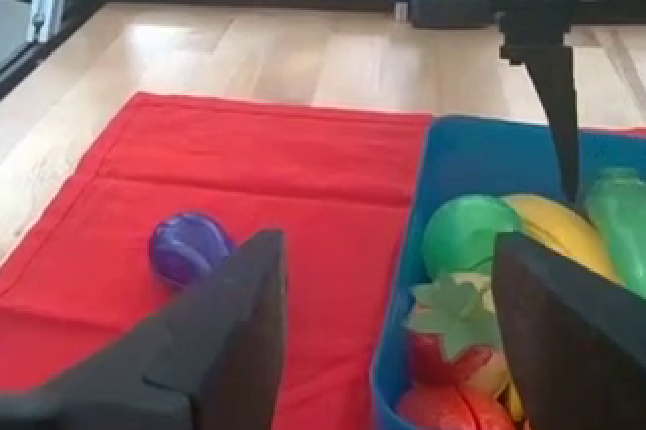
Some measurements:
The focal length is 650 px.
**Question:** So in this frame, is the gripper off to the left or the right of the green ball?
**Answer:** left

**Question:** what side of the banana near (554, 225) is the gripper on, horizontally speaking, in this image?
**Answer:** left

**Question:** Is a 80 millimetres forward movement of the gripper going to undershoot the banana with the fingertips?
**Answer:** Yes.

